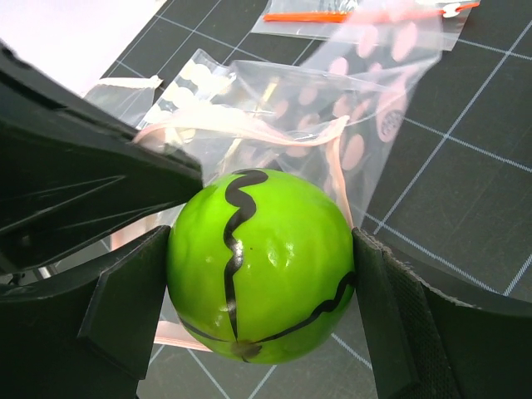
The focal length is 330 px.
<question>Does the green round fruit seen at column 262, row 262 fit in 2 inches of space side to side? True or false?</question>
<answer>False</answer>
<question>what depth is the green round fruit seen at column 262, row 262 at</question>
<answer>4.2 inches</answer>
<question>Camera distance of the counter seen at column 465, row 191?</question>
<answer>11.3 inches</answer>
